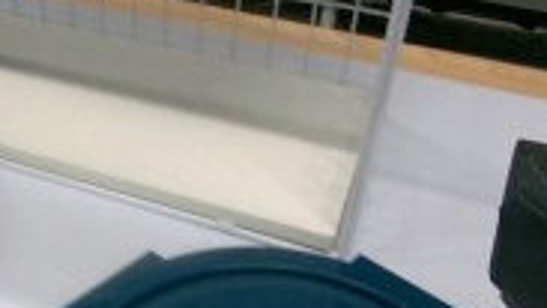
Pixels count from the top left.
Check the photo: how much farther is point (246, 106) than point (207, 210)? No need to be exact. 8 cm behind.
Can you tell how far point (174, 49) is from the camera? No need to be exact. Its depth is about 47 cm.
Tell me how far into the scene point (512, 85) sits, measured from the camera. No need to be exact. I'd estimate 56 cm.
